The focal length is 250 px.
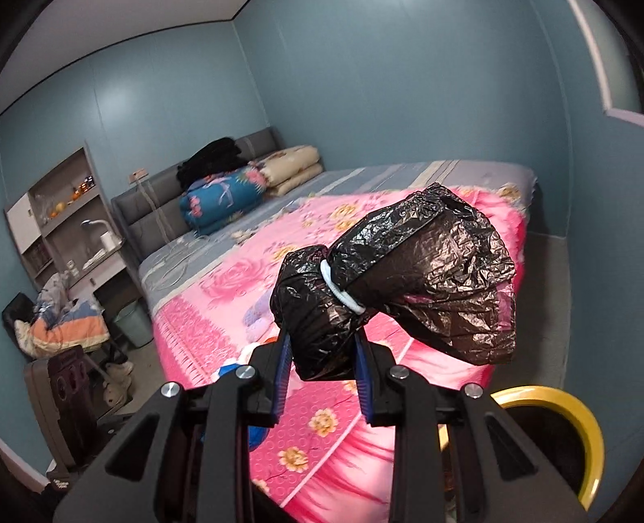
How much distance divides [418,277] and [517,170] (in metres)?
1.513

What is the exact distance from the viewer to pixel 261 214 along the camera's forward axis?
66.18 inches

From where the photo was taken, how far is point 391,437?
0.296m

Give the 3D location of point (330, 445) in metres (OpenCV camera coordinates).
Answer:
(0.013, 0.288, 0.316)

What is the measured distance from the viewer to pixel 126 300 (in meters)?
1.503

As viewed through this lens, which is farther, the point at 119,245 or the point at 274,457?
the point at 119,245

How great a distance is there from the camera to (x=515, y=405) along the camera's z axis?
21.4 cm

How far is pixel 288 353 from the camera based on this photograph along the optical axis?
0.097m

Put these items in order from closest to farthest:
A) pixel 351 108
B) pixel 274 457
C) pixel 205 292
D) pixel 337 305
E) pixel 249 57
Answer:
pixel 337 305 → pixel 274 457 → pixel 205 292 → pixel 351 108 → pixel 249 57

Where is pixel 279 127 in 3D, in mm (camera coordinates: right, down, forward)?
(-460, -1445, 2406)

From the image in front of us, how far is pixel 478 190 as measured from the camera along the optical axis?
2.556 ft

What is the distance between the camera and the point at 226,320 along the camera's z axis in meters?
0.714

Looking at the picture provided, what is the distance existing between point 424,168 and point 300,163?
1.080m

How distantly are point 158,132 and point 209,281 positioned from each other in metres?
1.799

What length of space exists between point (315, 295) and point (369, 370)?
0.137 feet

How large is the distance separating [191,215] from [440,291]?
1.870m

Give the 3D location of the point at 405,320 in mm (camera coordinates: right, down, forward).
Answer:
(34, 24, 95)

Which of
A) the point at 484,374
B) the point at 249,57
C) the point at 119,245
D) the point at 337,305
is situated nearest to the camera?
the point at 337,305

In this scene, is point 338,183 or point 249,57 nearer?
point 338,183

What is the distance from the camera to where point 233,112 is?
2.191 metres

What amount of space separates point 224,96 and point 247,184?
132.1cm

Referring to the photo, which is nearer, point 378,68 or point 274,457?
point 274,457

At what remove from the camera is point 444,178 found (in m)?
1.181
